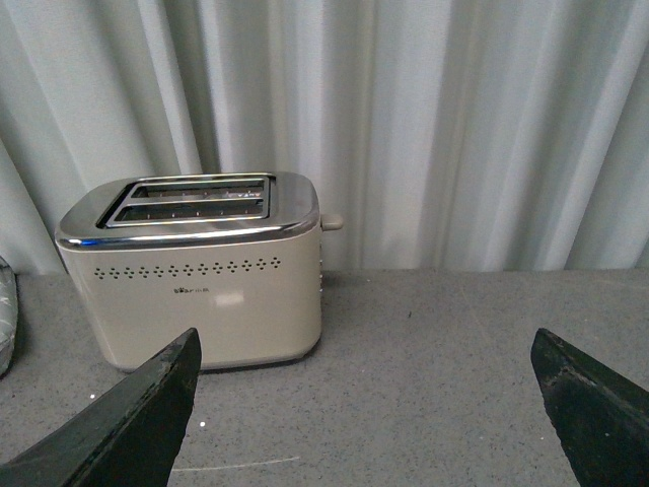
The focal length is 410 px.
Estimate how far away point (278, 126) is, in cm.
56.3
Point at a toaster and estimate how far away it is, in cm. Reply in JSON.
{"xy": [208, 253], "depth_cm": 36.2}
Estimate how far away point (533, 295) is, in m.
0.57
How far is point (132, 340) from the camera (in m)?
0.41
